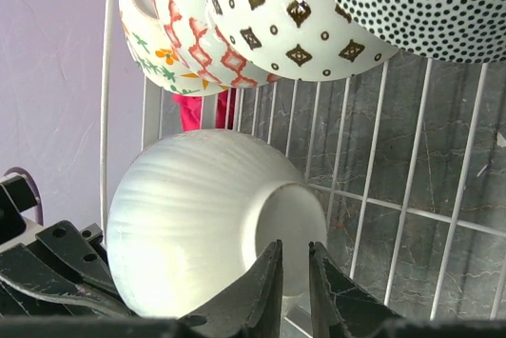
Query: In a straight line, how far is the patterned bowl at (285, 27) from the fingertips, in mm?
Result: 90mm
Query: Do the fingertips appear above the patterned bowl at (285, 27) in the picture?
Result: no
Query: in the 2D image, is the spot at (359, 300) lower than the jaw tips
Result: yes
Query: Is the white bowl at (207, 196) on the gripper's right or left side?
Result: left
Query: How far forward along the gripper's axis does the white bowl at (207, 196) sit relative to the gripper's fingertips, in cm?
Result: 2.5cm
